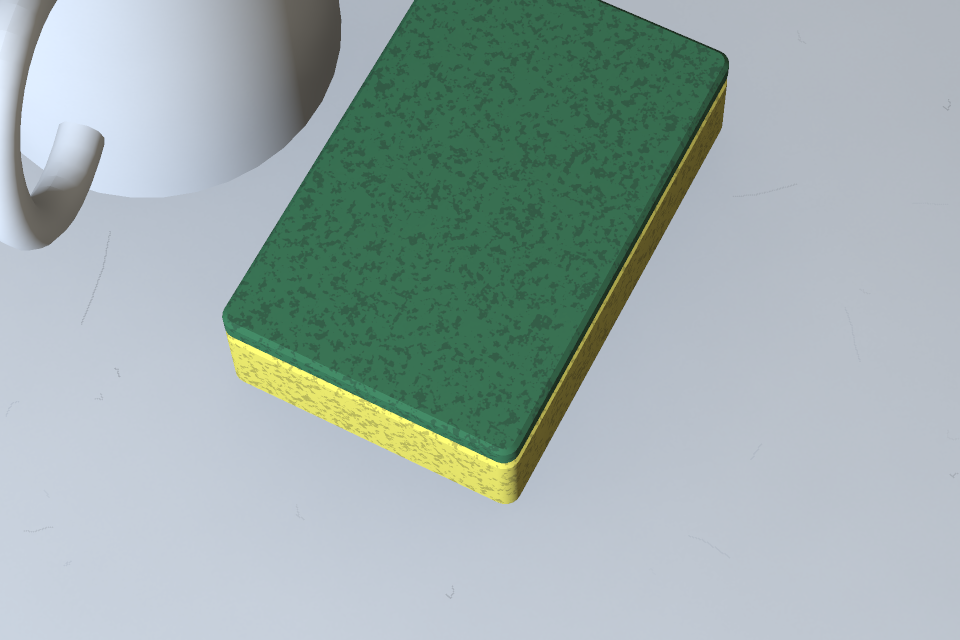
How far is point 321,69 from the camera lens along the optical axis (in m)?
0.58

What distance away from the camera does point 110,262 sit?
0.58 metres

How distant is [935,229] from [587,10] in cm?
8.6

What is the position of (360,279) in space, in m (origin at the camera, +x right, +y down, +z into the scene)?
(-0.024, -0.008, 0.544)

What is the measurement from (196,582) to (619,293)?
0.10 metres

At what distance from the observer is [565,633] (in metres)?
0.54

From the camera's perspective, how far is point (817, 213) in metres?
0.58

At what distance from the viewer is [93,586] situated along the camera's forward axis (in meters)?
0.55

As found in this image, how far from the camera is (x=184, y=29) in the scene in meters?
0.53

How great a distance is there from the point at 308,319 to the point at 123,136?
0.06m

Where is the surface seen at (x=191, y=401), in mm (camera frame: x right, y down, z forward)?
(-59, 17, 565)

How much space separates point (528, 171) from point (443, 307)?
0.04 m

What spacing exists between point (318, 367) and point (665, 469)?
0.07 meters

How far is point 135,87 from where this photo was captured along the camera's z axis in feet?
1.78

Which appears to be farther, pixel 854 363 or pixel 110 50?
pixel 854 363

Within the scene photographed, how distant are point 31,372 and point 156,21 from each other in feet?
0.28

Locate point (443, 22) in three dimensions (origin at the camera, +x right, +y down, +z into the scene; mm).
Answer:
(-8, -61, 569)

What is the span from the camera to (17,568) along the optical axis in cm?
55.0

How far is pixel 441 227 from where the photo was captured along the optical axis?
21.60 inches
